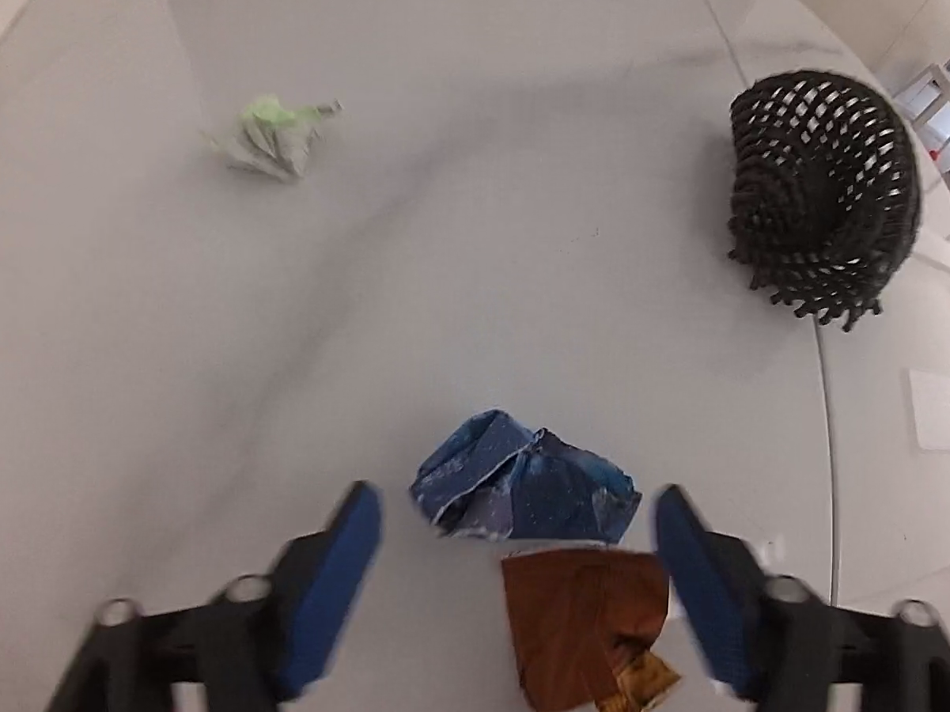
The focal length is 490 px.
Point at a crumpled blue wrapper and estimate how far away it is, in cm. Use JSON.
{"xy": [524, 489], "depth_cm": 12.0}
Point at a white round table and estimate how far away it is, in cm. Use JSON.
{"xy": [444, 240], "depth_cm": 17.0}
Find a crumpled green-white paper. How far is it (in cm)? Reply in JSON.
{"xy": [270, 138], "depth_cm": 16.8}
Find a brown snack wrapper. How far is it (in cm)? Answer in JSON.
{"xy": [592, 639], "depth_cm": 12.5}
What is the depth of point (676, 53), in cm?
23.5
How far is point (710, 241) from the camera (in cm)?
19.1
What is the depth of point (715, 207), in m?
0.197
